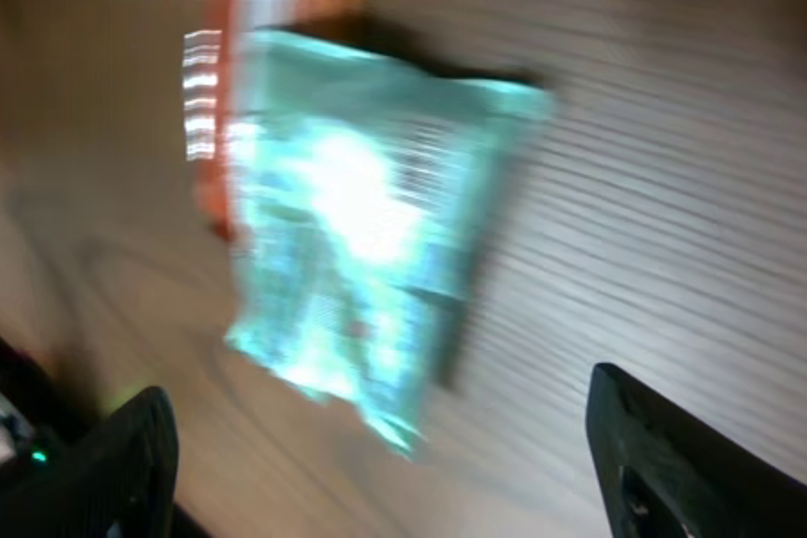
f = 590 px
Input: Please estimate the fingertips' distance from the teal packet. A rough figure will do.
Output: 86 mm
